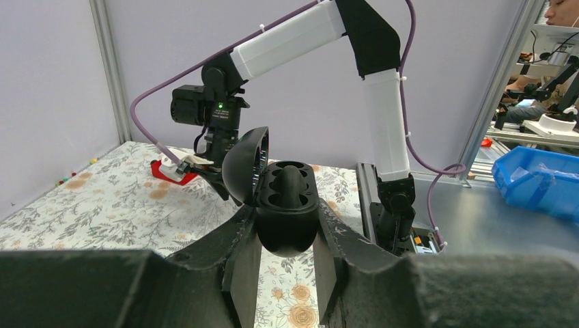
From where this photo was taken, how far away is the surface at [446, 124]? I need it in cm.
Estimated at 80.1 cm.

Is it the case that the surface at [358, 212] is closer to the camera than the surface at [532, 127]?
Yep

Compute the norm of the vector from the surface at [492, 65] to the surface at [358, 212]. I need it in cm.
Best guess: 49.4 cm.

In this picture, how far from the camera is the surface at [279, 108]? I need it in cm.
I'd estimate 83.9 cm.

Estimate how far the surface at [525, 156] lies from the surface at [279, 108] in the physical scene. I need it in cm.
Estimated: 69.1 cm.

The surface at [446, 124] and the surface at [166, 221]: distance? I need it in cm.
I'd say 74.8 cm.

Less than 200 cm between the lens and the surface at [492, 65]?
Yep

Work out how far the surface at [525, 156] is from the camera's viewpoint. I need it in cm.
I'd estimate 79.6 cm.

